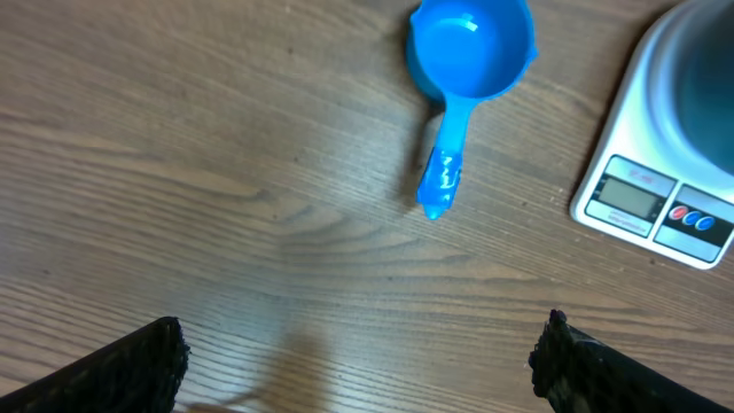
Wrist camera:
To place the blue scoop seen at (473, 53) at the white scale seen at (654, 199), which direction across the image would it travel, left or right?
right
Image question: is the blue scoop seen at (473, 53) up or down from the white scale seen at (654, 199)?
up
